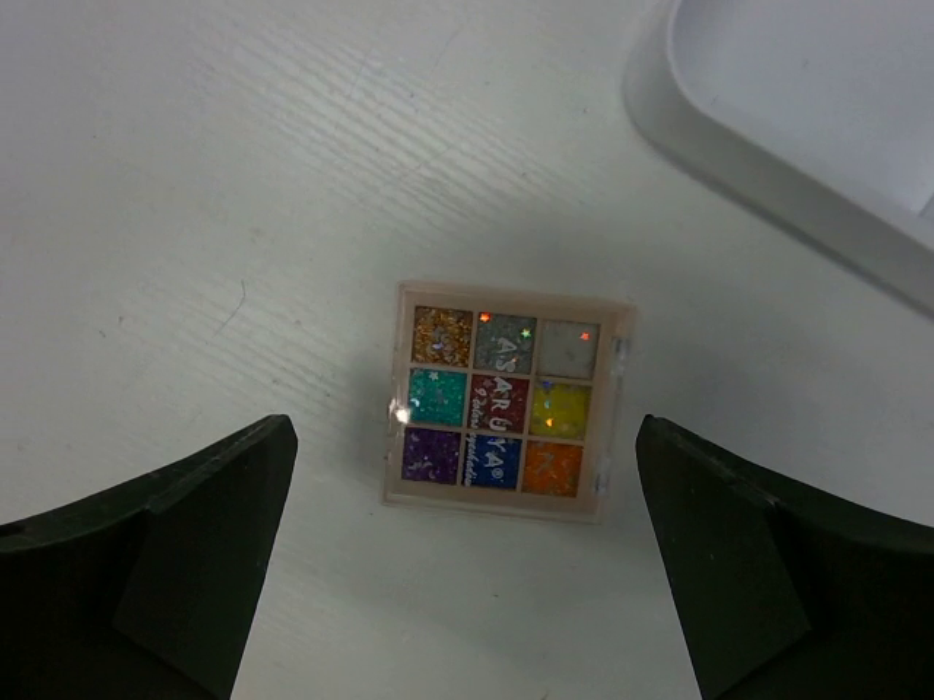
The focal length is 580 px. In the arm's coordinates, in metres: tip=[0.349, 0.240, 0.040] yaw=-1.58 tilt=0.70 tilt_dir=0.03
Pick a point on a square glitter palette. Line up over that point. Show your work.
Square glitter palette: pixel (510, 401)
Where the gripper would land: (467, 400)
Offset right in the picture ≈ 0.013 m
Offset up in the picture ≈ 0.000 m
Picture right, in the arm's axes = (cos(yaw), sin(yaw)) = (cos(-1.58), sin(-1.58)) = (-0.009, -1.000)
Picture up, in the arm's axes = (-sin(yaw), cos(yaw)) = (1.000, -0.009)
Move = offset right · picture right + offset up · picture up = 0.013 · (-0.009, -1.000) + 0.000 · (1.000, -0.009) = (0.000, -0.013) m
Goal = tip + move = (0.349, 0.240) + (0.000, -0.013) = (0.349, 0.227) m
Distance to move = √(0.000² + (-0.013)²) = 0.013 m
Lined up before moving (within 0.02 m)? 0.013 < 0.02, so yes
